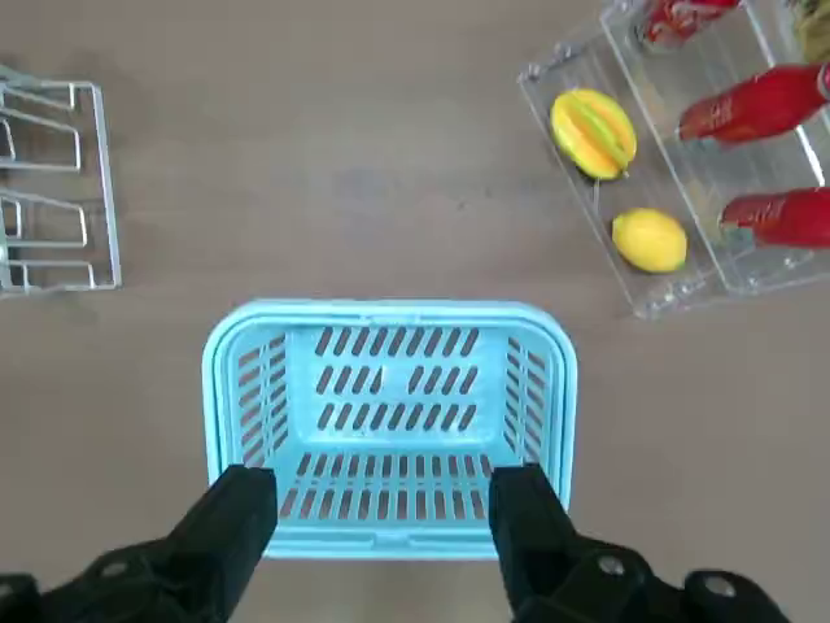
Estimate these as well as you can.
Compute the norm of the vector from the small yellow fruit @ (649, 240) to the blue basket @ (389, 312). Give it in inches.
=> Approximately 12.0 inches.
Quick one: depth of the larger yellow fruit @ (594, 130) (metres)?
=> Approximately 0.513 metres.
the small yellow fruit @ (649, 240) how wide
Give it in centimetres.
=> Approximately 7.9 centimetres.
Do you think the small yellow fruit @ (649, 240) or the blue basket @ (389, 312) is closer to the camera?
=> The blue basket.
